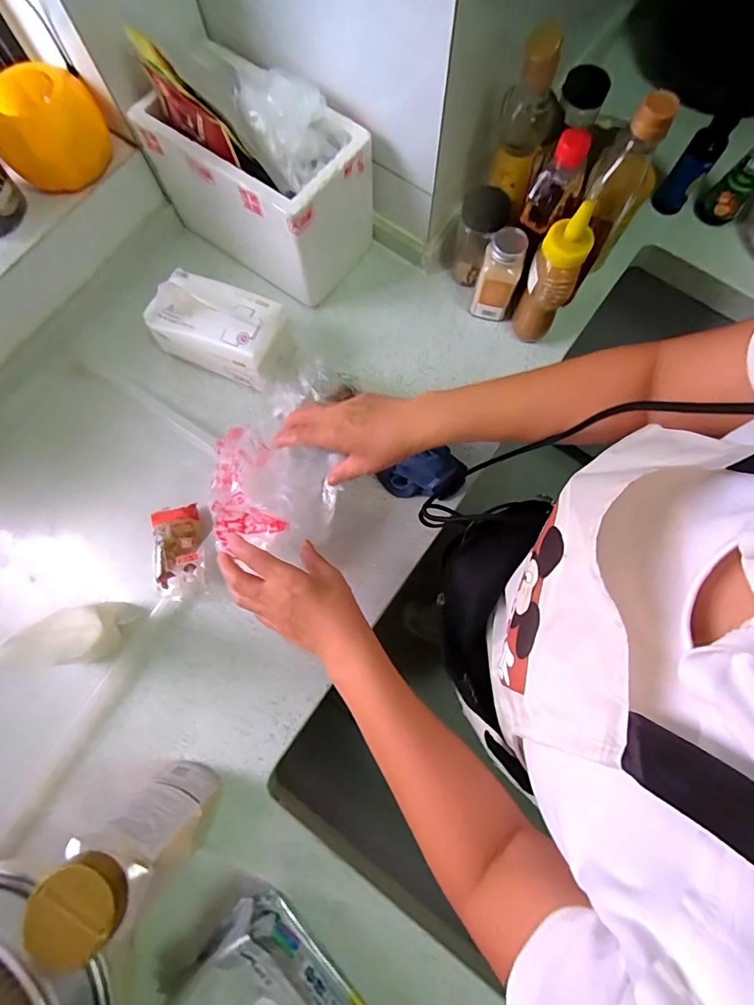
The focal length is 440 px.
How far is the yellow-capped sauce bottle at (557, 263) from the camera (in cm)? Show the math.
Edge pixels: (587, 200), (525, 343)
True span: about 18.9 cm
Apparent span = sqrt((587 - 525)^2 + (343 - 200)^2) = 156 px
Depth = focal length * true span / apparent span = 440 * 18.9 / 156 = 53.3 cm
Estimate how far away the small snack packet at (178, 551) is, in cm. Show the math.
Edge pixels: (174, 507), (181, 598)
True span: about 11.3 cm
Apparent span = sqrt((181 - 174)^2 + (598 - 507)^2) = 91 px
Depth = focal length * true span / apparent span = 440 * 11.3 / 91 = 54.6 cm
